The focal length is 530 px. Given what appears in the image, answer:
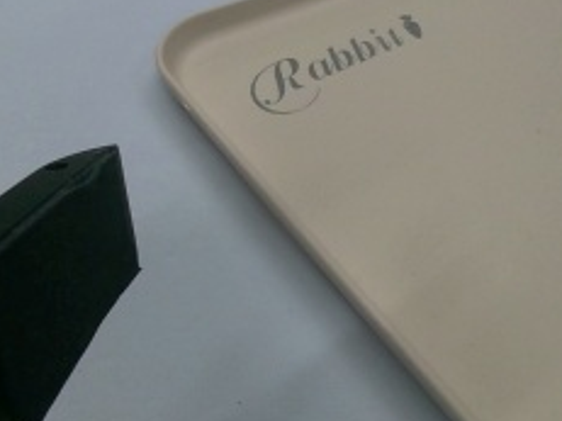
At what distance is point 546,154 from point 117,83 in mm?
181

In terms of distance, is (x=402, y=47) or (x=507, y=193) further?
(x=402, y=47)

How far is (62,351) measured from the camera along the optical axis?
8.1cm

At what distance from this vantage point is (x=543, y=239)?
0.179 metres

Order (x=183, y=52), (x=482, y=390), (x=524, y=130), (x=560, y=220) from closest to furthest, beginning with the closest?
(x=482, y=390), (x=560, y=220), (x=524, y=130), (x=183, y=52)

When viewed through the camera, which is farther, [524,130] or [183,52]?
[183,52]

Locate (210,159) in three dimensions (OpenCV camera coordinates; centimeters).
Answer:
(-2.6, -2.0, 20.4)

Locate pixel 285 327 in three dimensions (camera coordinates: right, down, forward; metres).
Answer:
(0.002, 0.035, 0.163)

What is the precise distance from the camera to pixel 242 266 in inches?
6.90

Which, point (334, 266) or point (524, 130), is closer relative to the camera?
point (334, 266)

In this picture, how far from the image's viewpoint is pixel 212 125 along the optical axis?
7.95 inches

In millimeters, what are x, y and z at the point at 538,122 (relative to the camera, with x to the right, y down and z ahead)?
(111, -38, 216)

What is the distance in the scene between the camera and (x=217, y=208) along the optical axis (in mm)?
190

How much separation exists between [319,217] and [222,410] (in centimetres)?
7.0

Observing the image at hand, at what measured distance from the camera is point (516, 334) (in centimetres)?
15.8

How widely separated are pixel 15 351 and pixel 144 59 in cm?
19.1

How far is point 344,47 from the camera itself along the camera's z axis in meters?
0.245

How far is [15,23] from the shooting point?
0.256 metres

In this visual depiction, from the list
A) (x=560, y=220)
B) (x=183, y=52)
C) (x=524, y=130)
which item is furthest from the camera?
(x=183, y=52)

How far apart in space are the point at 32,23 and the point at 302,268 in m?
0.183

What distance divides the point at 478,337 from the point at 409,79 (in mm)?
123

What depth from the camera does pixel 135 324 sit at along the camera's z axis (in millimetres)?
164

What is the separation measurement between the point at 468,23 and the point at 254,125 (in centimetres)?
13.3
